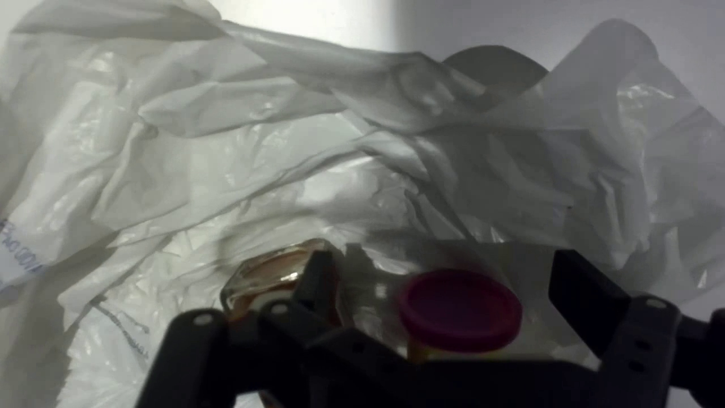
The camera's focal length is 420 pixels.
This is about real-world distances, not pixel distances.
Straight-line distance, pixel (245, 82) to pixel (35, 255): 108 millimetres.
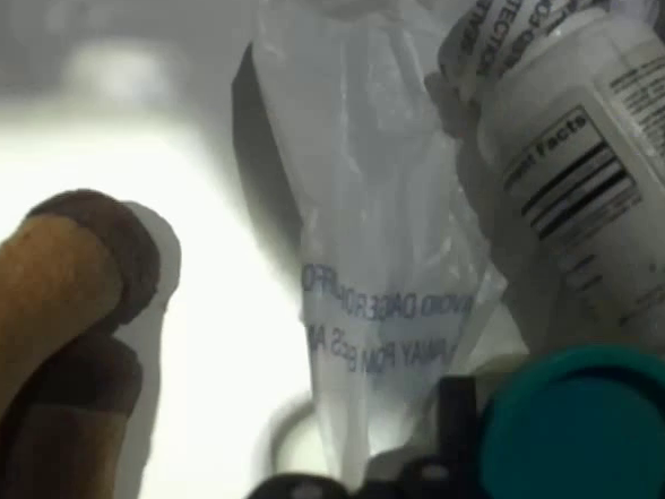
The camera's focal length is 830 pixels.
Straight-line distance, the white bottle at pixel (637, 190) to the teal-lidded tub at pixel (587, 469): 56 millimetres.
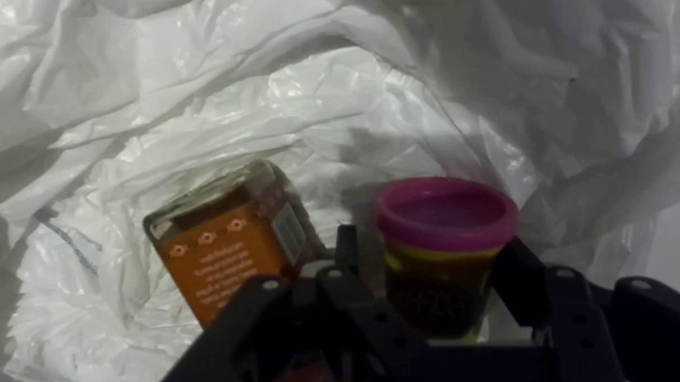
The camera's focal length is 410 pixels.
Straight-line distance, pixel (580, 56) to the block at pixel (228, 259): 133 millimetres.
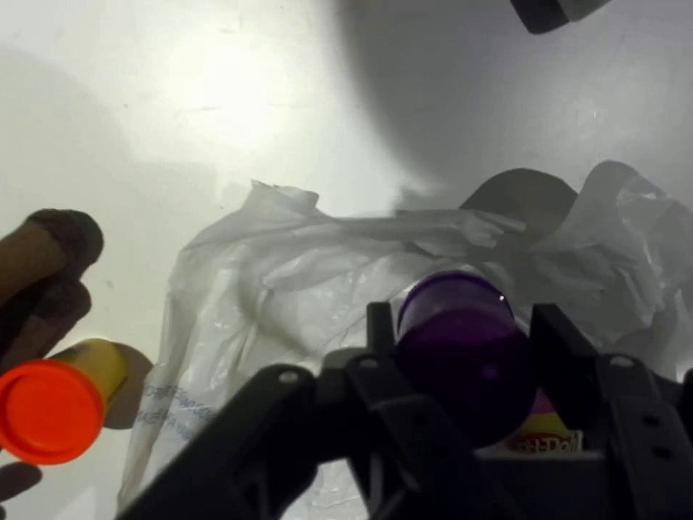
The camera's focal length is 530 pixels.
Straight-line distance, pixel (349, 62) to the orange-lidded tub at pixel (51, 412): 223 millimetres.
